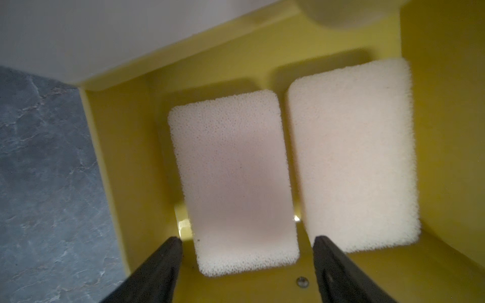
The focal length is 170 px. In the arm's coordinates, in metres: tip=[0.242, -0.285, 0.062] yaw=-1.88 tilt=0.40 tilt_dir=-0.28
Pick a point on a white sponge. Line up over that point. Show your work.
White sponge: at (351, 105)
Going straight down, the gripper lands at: (244, 229)
Error right in the image: about 0.065 m
Error up in the image: about 0.074 m
Image right, in the arm's axes = (cos(yaw), sin(yaw)) = (cos(-1.88), sin(-1.88)) = (-0.304, -0.953)
Image up, in the arm's axes = (-sin(yaw), cos(yaw)) = (0.953, -0.304)
Move = error right * image right + error up * image up = 0.065 * (-0.304, -0.953) + 0.074 * (0.953, -0.304) = (0.051, -0.084) m
New position = tip + move = (0.242, -0.285) + (0.051, -0.084) = (0.293, -0.369) m
Distance to move = sqrt(0.051^2 + (-0.084)^2) = 0.098 m
Lined up before the move (within 0.02 m)? 0.098 >= 0.02, so no
